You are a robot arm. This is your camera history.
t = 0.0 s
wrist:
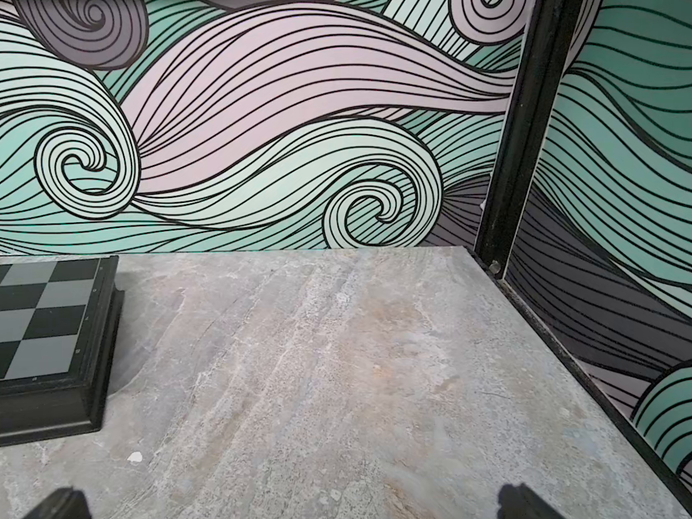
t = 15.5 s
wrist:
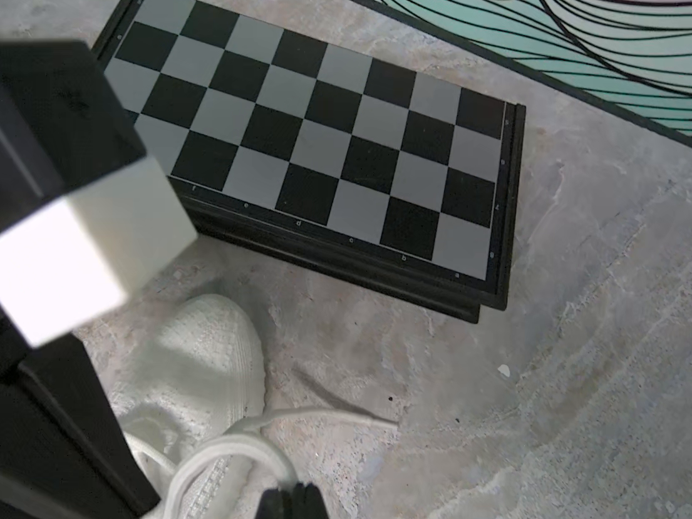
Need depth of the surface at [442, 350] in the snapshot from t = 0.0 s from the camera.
roughly 35.8 cm
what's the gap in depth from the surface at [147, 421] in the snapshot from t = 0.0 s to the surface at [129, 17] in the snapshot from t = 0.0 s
roughly 12.8 cm
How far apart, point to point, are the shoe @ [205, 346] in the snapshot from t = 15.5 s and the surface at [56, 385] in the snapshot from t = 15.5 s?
roughly 12.0 cm
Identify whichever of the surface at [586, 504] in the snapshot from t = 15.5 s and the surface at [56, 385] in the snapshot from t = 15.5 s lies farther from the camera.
the surface at [586, 504] in the snapshot from t = 15.5 s
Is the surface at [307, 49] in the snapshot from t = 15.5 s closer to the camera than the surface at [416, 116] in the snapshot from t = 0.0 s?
yes
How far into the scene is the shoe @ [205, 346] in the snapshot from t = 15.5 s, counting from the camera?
roughly 23.7 cm
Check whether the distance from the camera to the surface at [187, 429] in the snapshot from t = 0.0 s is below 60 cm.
yes
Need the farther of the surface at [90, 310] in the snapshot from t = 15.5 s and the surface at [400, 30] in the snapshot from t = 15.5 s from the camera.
the surface at [400, 30] in the snapshot from t = 15.5 s
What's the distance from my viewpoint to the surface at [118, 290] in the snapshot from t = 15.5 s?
roughly 7.5 cm
